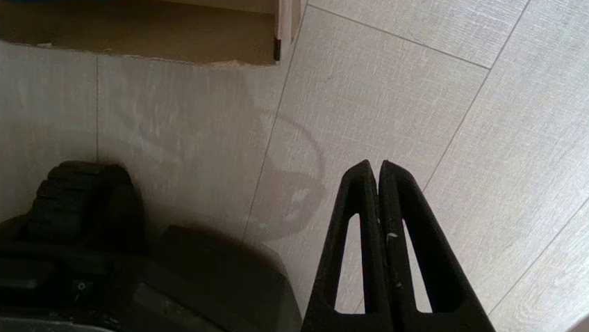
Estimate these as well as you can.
Question: From the camera's point of view, how much farther is the surface at (x=121, y=125) than the surface at (x=489, y=19)? Answer in a sentence.
Answer: The front-to-back separation from the surface at (x=489, y=19) back to the surface at (x=121, y=125) is 4.9in.

Question: Depth estimate for the surface at (x=93, y=278), please. Answer in a sentence.
Answer: From the lens, the surface at (x=93, y=278) is about 16.5in away.

Question: Estimate how far from the lens the surface at (x=231, y=226) is. Answer in a sentence.
Answer: The depth of the surface at (x=231, y=226) is 24.5in.

Question: Find which of the surface at (x=441, y=122) and the surface at (x=258, y=195) lies farther from the camera. Answer in a sentence.
Answer: Comparing how far the surface at (x=441, y=122) and the surface at (x=258, y=195) are from the camera, the farther is the surface at (x=258, y=195).

Question: If I'm looking through this camera, how far away is the surface at (x=474, y=112)? Answer in a sentence.
Answer: The range from the camera to the surface at (x=474, y=112) is 19.1in.

Question: Find the distance between the surface at (x=121, y=125) and the surface at (x=489, y=19). Answer in a sentence.
Answer: Going straight from the surface at (x=121, y=125) to the surface at (x=489, y=19) covers 16.5in.

